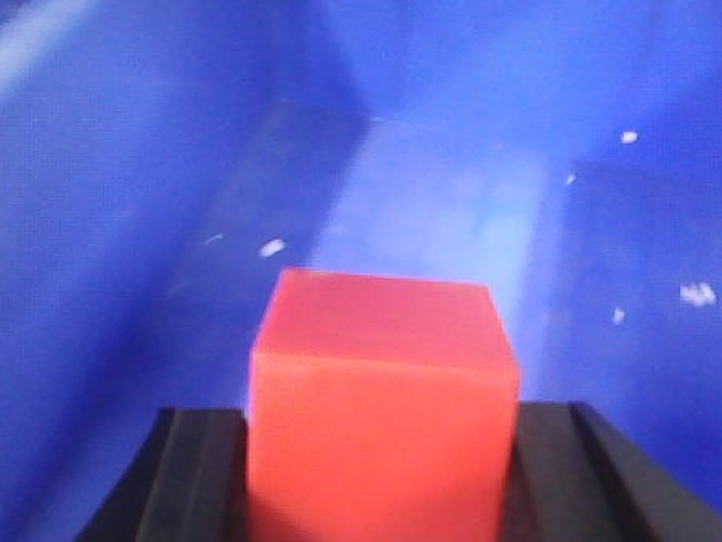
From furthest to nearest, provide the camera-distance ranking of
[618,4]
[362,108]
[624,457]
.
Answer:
[362,108]
[618,4]
[624,457]

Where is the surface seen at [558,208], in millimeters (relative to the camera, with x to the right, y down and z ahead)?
(117, -37, 469)

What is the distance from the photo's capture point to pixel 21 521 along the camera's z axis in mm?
339

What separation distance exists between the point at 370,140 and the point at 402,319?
1.315 feet

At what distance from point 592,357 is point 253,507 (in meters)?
0.32

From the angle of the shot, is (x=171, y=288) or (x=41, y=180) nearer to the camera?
(x=41, y=180)

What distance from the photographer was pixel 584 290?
0.43 m

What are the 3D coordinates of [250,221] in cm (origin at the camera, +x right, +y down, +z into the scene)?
(-6.3, -2.9, 45.6)

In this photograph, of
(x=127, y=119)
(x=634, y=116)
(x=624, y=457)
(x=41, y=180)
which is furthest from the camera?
(x=634, y=116)

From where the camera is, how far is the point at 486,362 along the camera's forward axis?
0.10m

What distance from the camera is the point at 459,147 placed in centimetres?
50.3

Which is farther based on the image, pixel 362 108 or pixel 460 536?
pixel 362 108

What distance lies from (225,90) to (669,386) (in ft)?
0.93

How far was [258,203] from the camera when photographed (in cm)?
46.6

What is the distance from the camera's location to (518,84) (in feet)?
1.55

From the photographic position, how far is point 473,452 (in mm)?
105

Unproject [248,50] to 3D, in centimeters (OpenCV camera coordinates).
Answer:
(-6.6, -13.0, 46.8)

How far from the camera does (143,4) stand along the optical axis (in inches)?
13.68

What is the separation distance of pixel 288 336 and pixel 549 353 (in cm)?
31.7

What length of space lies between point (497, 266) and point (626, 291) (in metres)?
0.07

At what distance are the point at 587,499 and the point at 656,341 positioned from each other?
338 millimetres

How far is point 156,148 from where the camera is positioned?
1.260ft

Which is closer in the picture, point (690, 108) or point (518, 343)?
point (518, 343)
